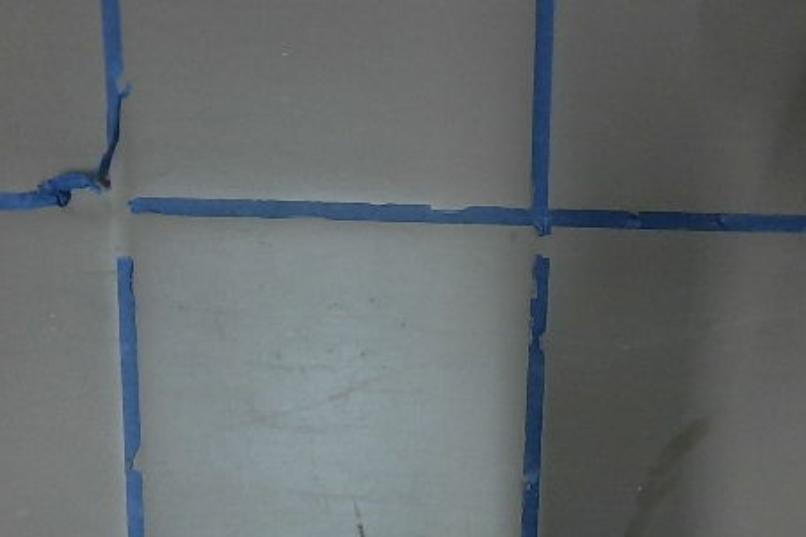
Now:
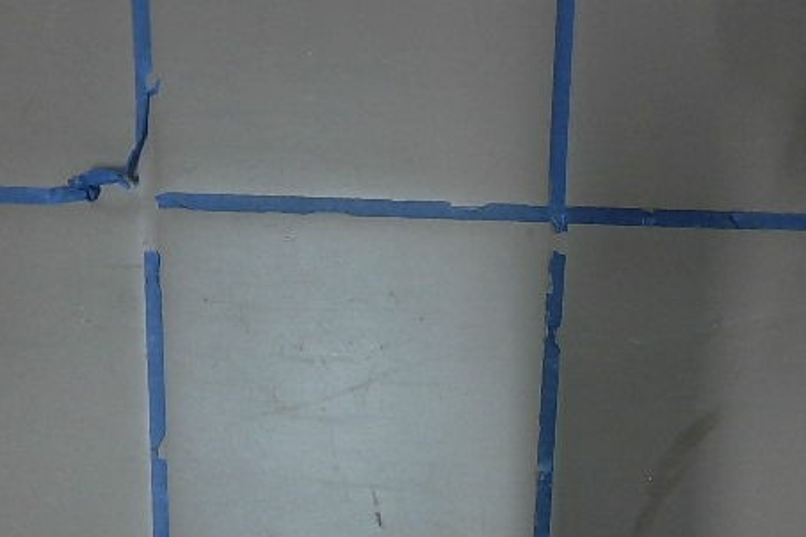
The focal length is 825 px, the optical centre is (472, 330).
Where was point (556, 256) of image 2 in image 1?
[539, 260]
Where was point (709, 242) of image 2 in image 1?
[696, 245]
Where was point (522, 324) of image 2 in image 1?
[505, 330]
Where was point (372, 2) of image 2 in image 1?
[349, 2]
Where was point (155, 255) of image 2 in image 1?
[128, 261]
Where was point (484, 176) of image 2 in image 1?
[465, 179]
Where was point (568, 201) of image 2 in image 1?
[551, 204]
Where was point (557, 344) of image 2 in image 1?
[542, 350]
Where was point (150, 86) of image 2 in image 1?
[121, 88]
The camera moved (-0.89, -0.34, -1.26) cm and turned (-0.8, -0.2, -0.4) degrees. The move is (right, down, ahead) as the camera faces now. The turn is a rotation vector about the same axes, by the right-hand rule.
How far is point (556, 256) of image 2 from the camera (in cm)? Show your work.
Match in image 1: (539, 260)
Lens distortion: small
Corrected for the turn = (539, 260) rotated by (0.8, 0.2, 0.4) degrees = (543, 249)
Shift in x = 543 - 556 = -13 px
Pixels from centre = 543 - 472 = 71 px
Depth = (focal length · move right - pixels from centre · move ahead) / shift = (825 · (-0.89) - 71 · (-1.26)) / (-13) = (-734.25 - (-89.46)) / (-13) = -644.79 / (-13) = 49.6 cm
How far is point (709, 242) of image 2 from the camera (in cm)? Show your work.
Match in image 1: (696, 245)
Lens distortion: small
Corrected for the turn = (696, 245) rotated by (0.8, 0.2, 0.4) degrees = (700, 235)
Shift in x = 700 - 709 = -9 px, too small to triangulate
Depth by eye ≈ 48.5 cm
